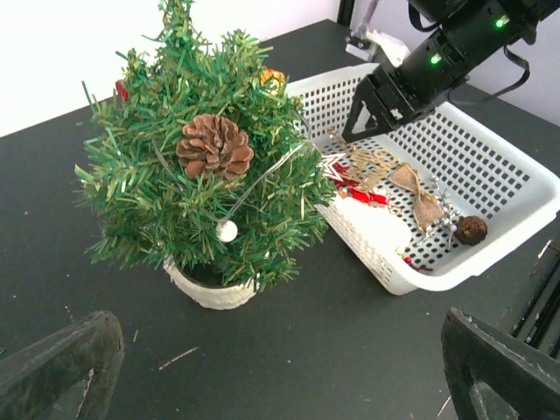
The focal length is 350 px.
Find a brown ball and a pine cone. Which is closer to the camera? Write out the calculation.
Brown ball: pixel (471, 232), depth ≈ 42.9 cm
Pine cone: pixel (214, 148), depth ≈ 19.2 cm
Comparison: 19.2 < 42.9
Closer: pine cone
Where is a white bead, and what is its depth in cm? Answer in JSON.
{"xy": [226, 231], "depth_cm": 23.6}
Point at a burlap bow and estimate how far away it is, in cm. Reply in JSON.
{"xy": [426, 212], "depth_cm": 47.3}
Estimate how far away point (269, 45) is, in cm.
79.9
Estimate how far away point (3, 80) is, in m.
0.510
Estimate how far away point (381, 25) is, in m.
0.887
